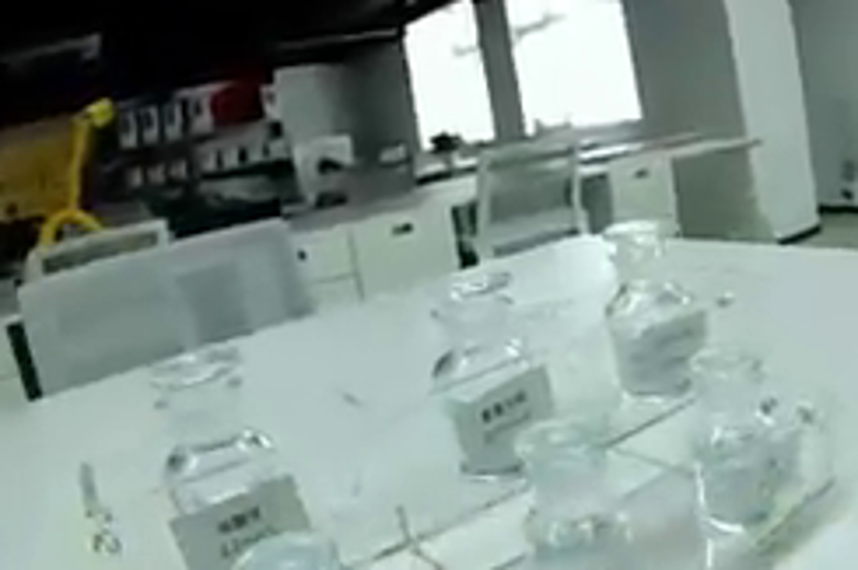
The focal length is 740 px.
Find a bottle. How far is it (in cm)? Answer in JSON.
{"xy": [660, 323], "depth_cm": 36.2}
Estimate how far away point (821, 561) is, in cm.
31.6
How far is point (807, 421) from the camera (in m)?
0.381
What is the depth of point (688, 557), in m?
0.315
